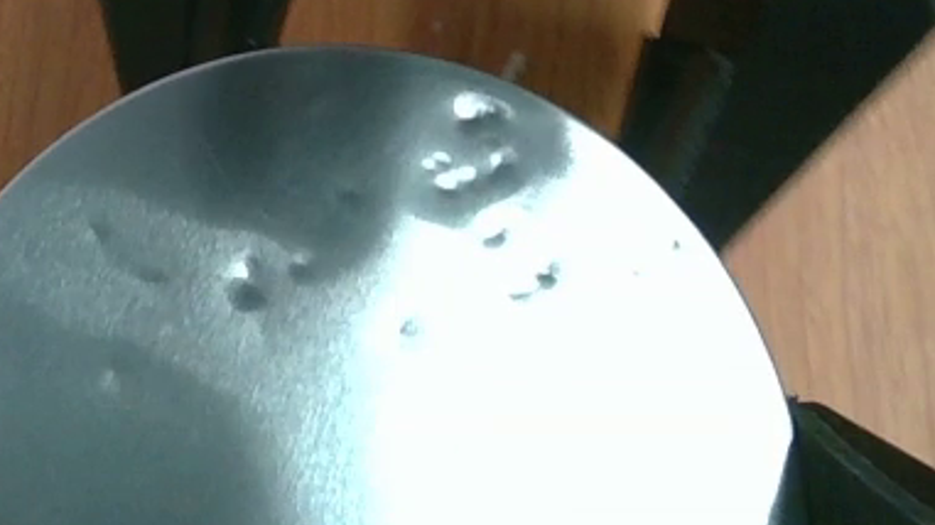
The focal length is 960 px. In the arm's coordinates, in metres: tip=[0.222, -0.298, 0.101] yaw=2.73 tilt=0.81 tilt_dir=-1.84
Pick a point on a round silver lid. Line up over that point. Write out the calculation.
Round silver lid: pixel (332, 388)
Where the gripper would land: (334, 470)
Error right in the picture: about 0.001 m
Error up in the picture: about 0.007 m
Picture right, in the arm's axes = (cos(yaw), sin(yaw)) = (cos(2.73), sin(2.73)) = (-0.916, 0.400)
Picture up, in the arm's axes = (-sin(yaw), cos(yaw)) = (-0.400, -0.916)
Move = error right * picture right + error up * picture up = 0.001 * (-0.916, 0.400) + 0.007 * (-0.400, -0.916) = (-0.004, -0.006) m
Goal = tip + move = (0.222, -0.298) + (-0.004, -0.006) = (0.218, -0.304) m
Distance to move = sqrt((-0.004)^2 + (-0.006)^2) = 0.007 m
Lined up before moving (within 0.02 m)? 0.007 < 0.02, so yes
